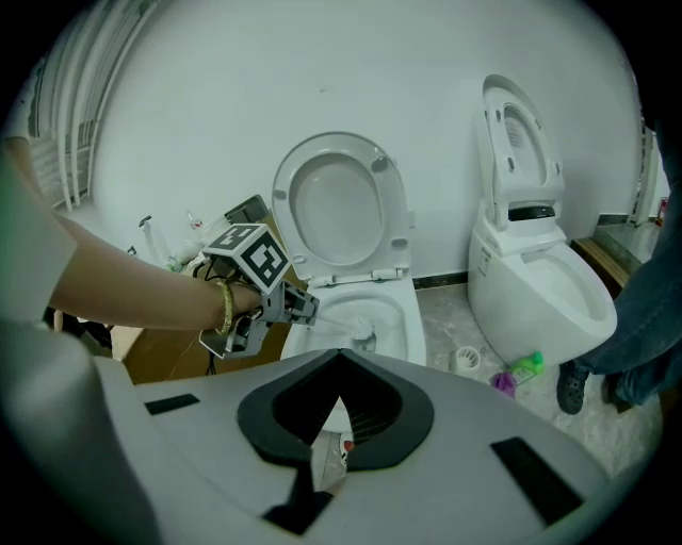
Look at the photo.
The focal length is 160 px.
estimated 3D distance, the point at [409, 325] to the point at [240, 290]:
0.354 m.
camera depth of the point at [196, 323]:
0.138 m.
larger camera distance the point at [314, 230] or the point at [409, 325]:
The point at [314, 230].
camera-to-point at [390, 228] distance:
0.386 m.
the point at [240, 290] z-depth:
0.173 m.
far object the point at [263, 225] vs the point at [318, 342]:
The point at [318, 342].
